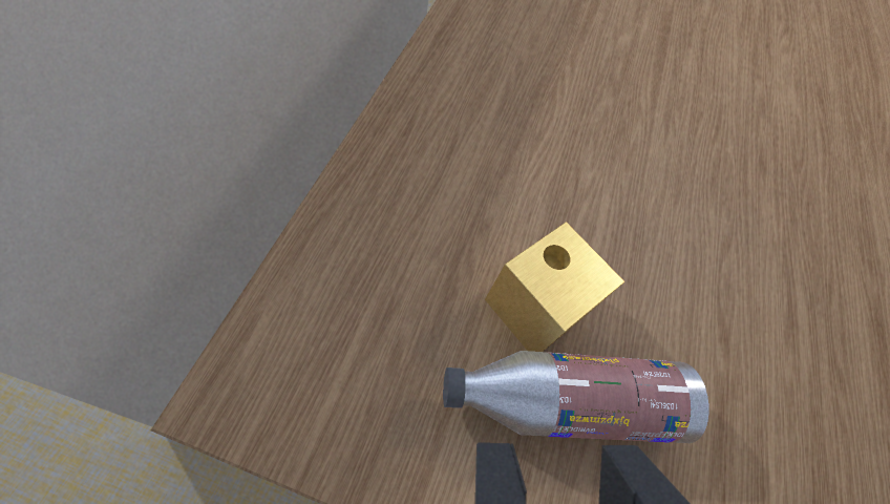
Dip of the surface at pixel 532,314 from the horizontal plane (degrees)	90°
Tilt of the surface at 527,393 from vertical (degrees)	61°
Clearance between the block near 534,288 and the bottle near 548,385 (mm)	5 mm
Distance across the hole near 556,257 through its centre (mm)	24 mm
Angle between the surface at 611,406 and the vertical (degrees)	65°
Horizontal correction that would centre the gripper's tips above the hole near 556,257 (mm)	195 mm
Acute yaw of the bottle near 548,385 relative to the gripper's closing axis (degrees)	1°
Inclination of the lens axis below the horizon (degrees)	60°
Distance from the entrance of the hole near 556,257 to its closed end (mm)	18 mm
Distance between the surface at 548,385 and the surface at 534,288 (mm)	75 mm
